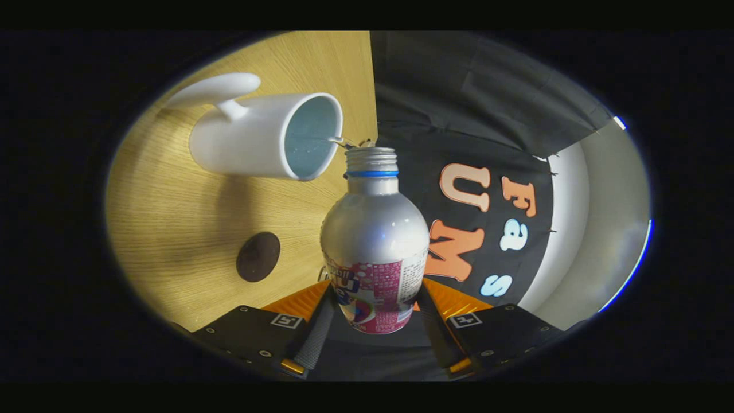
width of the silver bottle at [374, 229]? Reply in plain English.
The width across the silver bottle at [374, 229] works out to 6 centimetres.

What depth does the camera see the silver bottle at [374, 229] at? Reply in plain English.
The camera sees the silver bottle at [374, 229] at a depth of 9 centimetres.

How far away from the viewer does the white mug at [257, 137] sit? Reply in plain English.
Measured from the camera, the white mug at [257, 137] is 7 centimetres away.

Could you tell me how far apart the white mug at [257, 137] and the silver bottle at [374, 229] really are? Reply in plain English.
Taking depth into account, the white mug at [257, 137] and the silver bottle at [374, 229] are 8 centimetres apart.

